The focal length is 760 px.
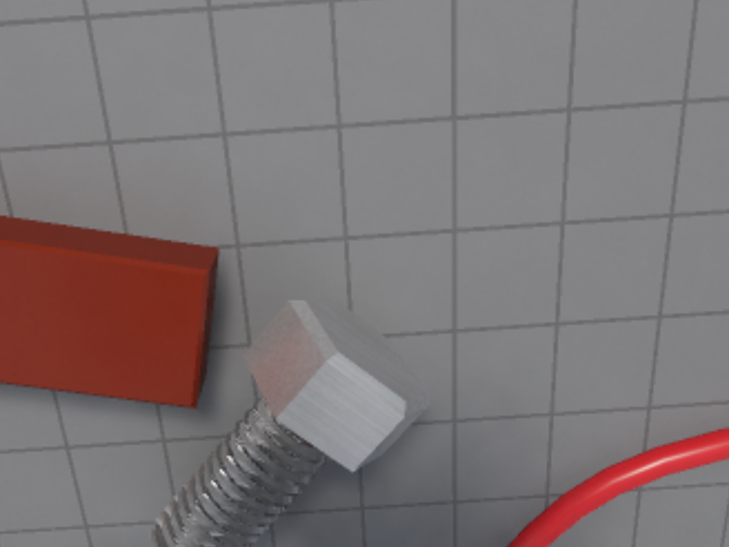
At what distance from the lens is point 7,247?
13.7 centimetres

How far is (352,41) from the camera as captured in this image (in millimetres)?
146

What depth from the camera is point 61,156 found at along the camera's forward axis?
149 millimetres

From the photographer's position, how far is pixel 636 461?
0.569 feet

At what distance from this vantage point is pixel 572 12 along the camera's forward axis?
0.15m

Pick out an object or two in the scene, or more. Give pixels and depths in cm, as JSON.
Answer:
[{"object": "bolt", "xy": [263, 461], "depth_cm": 14.6}, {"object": "block", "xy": [47, 305], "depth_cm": 14.0}]

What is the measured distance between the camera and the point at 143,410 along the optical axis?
16.6cm
